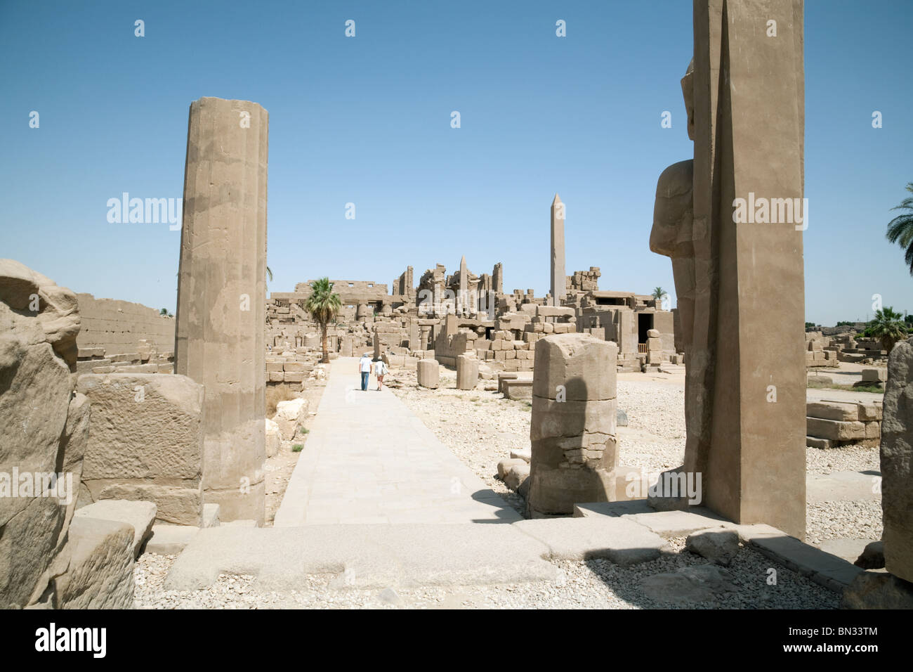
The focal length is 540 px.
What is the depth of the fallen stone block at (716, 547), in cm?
353.7
